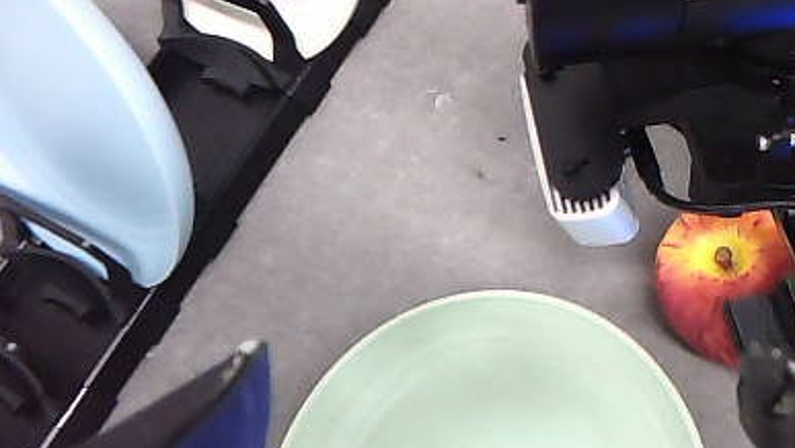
Query: left or right to line up w/ the apple at pixel (720, 262)?
Result: Right
Query: Left or right of the gripper: the light blue plate at pixel (38, 89)?
Result: Left
Query: Say the depth of the light blue plate at pixel (38, 89).
Result: 49.4 cm
Query: How far should I advance the hand so its fingertips are level with the apple at pixel (720, 262)?
Result: 23.1 cm
